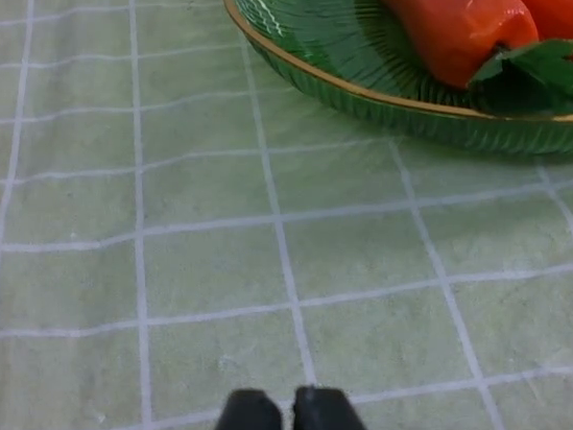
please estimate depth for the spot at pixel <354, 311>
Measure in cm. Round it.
29 centimeters

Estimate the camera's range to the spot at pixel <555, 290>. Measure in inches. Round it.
12 inches

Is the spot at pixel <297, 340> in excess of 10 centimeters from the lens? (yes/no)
yes

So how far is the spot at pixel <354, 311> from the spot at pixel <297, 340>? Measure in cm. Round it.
2 centimeters

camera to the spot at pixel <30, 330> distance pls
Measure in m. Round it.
0.29 meters

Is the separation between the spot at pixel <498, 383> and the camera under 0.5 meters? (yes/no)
yes

